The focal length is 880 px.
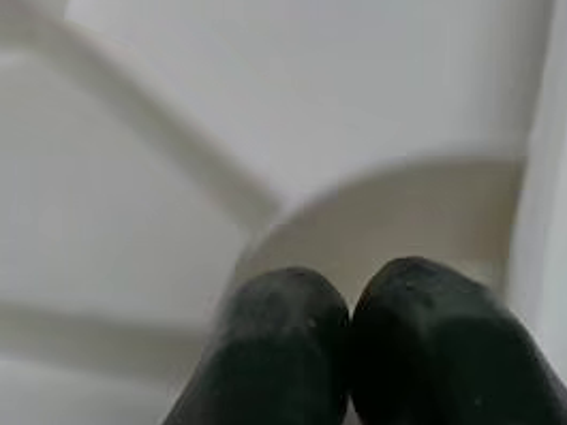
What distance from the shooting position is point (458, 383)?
2.64 inches

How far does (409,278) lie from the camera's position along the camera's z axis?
8.6 centimetres

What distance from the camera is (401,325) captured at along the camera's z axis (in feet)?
0.275

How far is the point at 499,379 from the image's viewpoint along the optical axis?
2.66 inches
